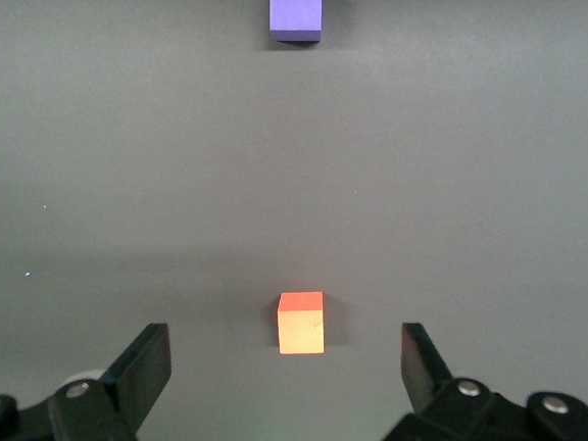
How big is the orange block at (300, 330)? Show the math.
True size ~ 8.4 cm
Edges: (300, 292), (301, 353)
Apparent size = sqrt((301 - 300)**2 + (353 - 292)**2) = 61 px
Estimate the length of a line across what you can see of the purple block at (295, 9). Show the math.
True size ~ 6.1 cm
Edges: (270, 9), (321, 9)
Apparent size = 321 - 270 = 51 px
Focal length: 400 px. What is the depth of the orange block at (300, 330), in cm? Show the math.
Distance = focal length * true size / apparent size = 400 * 8.4 / 61 = 55.1 cm
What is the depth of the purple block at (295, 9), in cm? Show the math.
Distance = focal length * true size / apparent size = 400 * 6.1 / 51 = 47.8 cm
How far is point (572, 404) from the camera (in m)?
0.10
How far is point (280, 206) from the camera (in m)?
0.56
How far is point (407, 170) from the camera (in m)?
0.55
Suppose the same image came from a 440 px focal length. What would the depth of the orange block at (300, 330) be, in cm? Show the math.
Distance = focal length * true size / apparent size = 440 * 8.4 / 61 = 60.6 cm
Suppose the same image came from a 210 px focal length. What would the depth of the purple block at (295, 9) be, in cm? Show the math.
Distance = focal length * true size / apparent size = 210 * 6.1 / 51 = 25.1 cm
